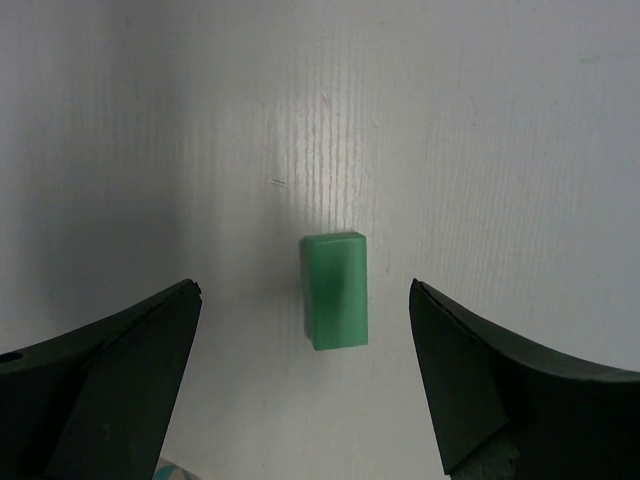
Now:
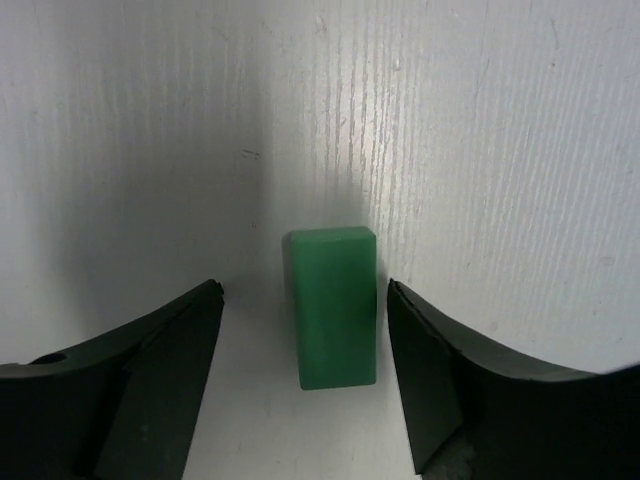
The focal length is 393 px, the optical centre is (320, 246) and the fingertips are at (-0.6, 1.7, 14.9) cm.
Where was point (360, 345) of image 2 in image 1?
[357, 316]
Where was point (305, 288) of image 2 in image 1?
[318, 275]
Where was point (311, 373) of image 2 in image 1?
[321, 339]
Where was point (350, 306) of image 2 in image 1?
[349, 287]
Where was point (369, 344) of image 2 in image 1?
[363, 315]
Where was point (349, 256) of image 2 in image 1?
[347, 253]
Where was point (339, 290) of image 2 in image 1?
[342, 276]
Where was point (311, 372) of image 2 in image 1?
[321, 338]
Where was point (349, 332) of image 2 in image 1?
[349, 306]
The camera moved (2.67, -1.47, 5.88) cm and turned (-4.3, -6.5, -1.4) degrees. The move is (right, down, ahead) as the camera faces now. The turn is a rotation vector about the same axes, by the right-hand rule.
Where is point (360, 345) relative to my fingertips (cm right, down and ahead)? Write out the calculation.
In image 1: (357, 316)
Lens distortion: small
Corrected for the turn = (357, 316) rotated by (4.3, 6.5, 1.4) degrees = (401, 288)
Shift in y = 288 − 345 = -57 px
Pixels from centre = 288 − 246 = 42 px
Depth = (focal length × move down − pixels from centre × move ahead) / shift = (393 × (-1.47) − 42 × 5.88) / (-57) = (-577.71 − 246.96) / (-57) = -824.67 / (-57) = 14.5 cm
Right of the camera = (x − centre x) × depth / focal length = (360 − 320) × 14.5 / 393 = 1.5 cm
Down from the camera = (y − centre y) × depth / focal length = (345 − 246) × 14.5 / 393 = 3.7 cm
From the fingertips = (right, down, depth) − fingertips = (1.5, 3.7, 14.5) − (-0.6, 1.7, 14.9) = (2.1, 2.0, -0.4) cm
Would the fingertips close on that exact spot? maybe
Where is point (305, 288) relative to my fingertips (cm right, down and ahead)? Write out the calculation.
In image 1: (318, 275)
Lens distortion: small
Corrected for the turn = (318, 275) rotated by (4.3, 6.5, 1.4) degrees = (362, 246)
Shift in x = 362 − 305 = 57 px
Pixels from centre = 362 − 320 = 42 px
Depth = (focal length × move right − pixels from centre × move ahead) / shift = (393 × 2.67 − 42 × 5.88) / 57 = (1049.31 − 246.96) / 57 = 802.35 / 57 = 14.1 cm
Right of the camera = (x − centre x) × depth / focal length = (305 − 320) × 14.1 / 393 = -0.5 cm
Down from the camera = (y − centre y) × depth / focal length = (288 − 246) × 14.1 / 393 = 1.5 cm
From the fingertips = (right, down, depth) − fingertips = (-0.5, 1.5, 14.1) − (-0.6, 1.7, 14.9) = (0.1, -0.2, -0.8) cm
Would the fingertips close on that exact spot? yes
